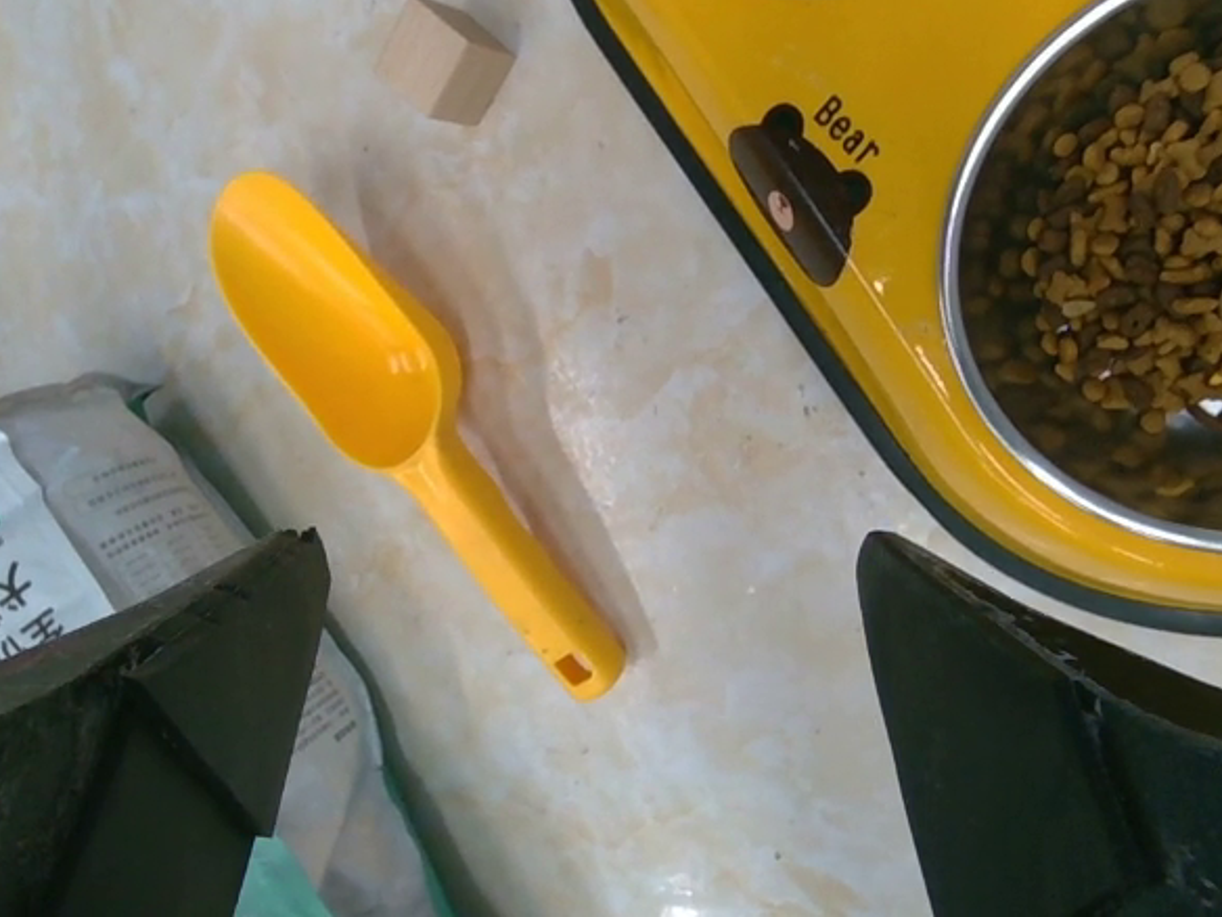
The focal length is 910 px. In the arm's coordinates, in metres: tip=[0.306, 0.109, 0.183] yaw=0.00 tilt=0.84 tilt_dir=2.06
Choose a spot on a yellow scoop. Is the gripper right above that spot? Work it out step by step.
Yellow scoop: at (358, 350)
Spot straight below the gripper: (831, 415)
Gap right in the image ≈ -0.174 m
Gap up in the image ≈ 0.017 m
Image right, in the arm's axes = (cos(yaw), sin(yaw)) = (cos(0.00), sin(0.00)) = (1.000, 0.000)
Image up, in the arm's axes = (-sin(yaw), cos(yaw)) = (0.000, 1.000)
Move = gap right × image right + gap up × image up = -0.174 × (1.000, 0.000) + 0.017 × (0.000, 1.000) = (-0.174, 0.017) m
New position = tip + move = (0.306, 0.109) + (-0.174, 0.017) = (0.132, 0.126) m
Distance to move = √((-0.174)² + 0.017²) = 0.175 m
Lined up (within 0.02 m)? 0.175 ≥ 0.02, so no
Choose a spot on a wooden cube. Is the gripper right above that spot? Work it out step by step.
Wooden cube: at (444, 59)
Spot straight below the gripper: (831, 415)
Gap right in the image ≈ -0.125 m
Gap up in the image ≈ 0.117 m
Image right, in the arm's axes = (cos(yaw), sin(yaw)) = (cos(0.00), sin(0.00)) = (1.000, 0.000)
Image up, in the arm's axes = (-sin(yaw), cos(yaw)) = (0.000, 1.000)
Move = gap right × image right + gap up × image up = -0.125 × (1.000, 0.000) + 0.117 × (0.000, 1.000) = (-0.125, 0.117) m
New position = tip + move = (0.306, 0.109) + (-0.125, 0.117) = (0.181, 0.226) m
Distance to move = √((-0.125)² + 0.117²) = 0.171 m
Lined up (within 0.02 m)? 0.171 ≥ 0.02, so no
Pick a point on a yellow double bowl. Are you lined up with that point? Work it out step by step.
Yellow double bowl: at (888, 57)
Spot straight below the gripper: (831, 415)
Gap right in the image ≈ 0.023 m
Gap up in the image ≈ 0.100 m
Image right, in the arm's axes = (cos(yaw), sin(yaw)) = (cos(0.00), sin(0.00)) = (1.000, 0.000)
Image up, in the arm's axes = (-sin(yaw), cos(yaw)) = (0.000, 1.000)
Move = gap right × image right + gap up × image up = 0.023 × (1.000, 0.000) + 0.100 × (0.000, 1.000) = (0.023, 0.100) m
New position = tip + move = (0.306, 0.109) + (0.023, 0.100) = (0.329, 0.209) m
Distance to move = √(0.023² + 0.100²) = 0.103 m
Lined up (within 0.02 m)? 0.103 ≥ 0.02, so no
